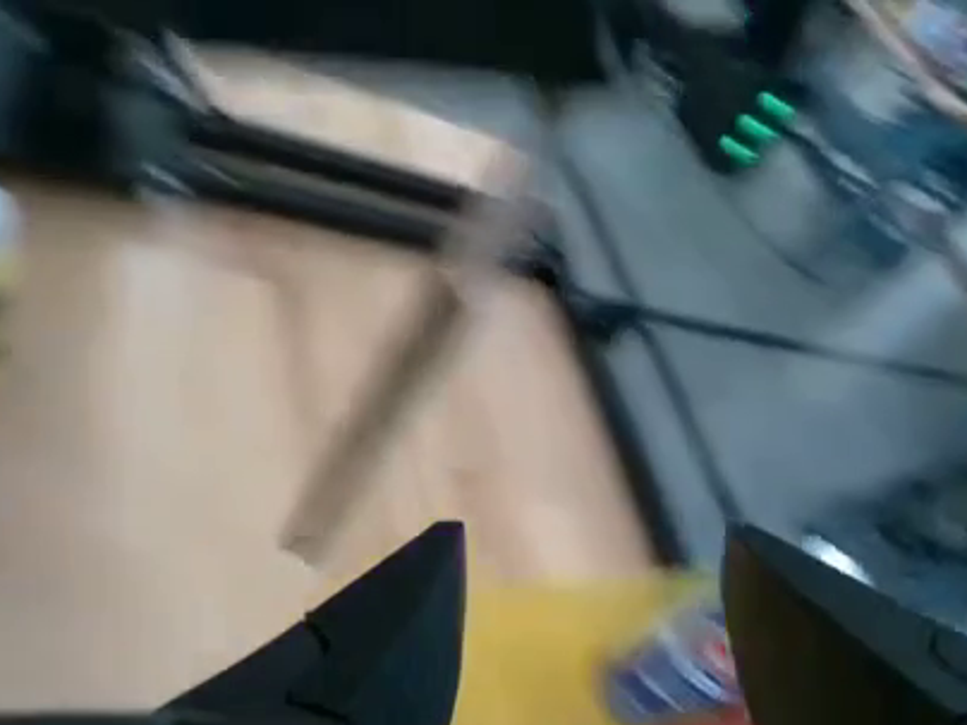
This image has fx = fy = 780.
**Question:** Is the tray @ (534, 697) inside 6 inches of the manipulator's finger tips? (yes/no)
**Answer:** No

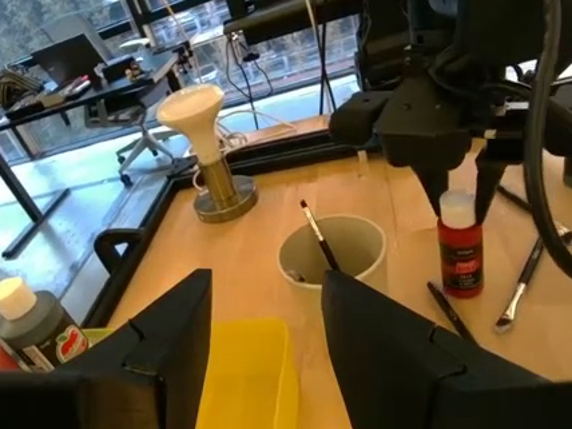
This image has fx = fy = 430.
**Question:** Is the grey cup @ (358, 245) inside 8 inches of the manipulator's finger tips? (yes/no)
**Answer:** No

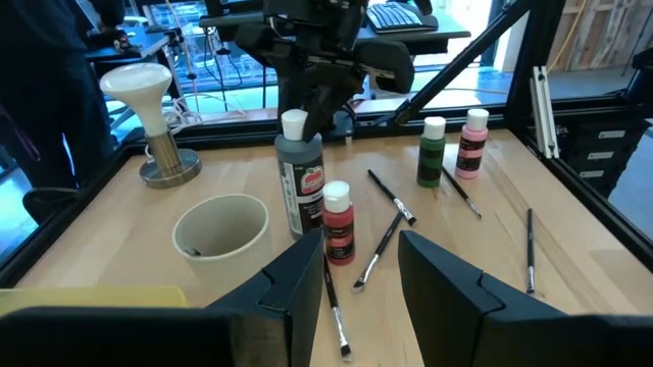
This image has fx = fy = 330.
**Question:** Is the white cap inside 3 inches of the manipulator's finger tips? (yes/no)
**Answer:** No

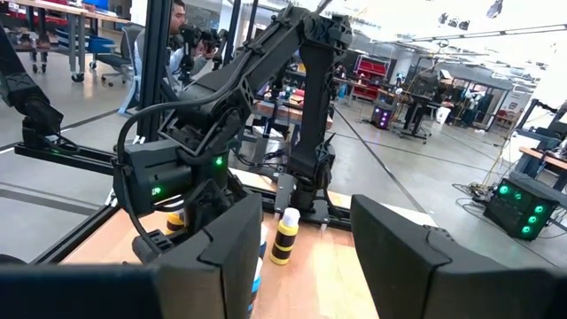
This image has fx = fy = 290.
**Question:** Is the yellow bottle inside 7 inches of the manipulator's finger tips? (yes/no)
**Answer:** No

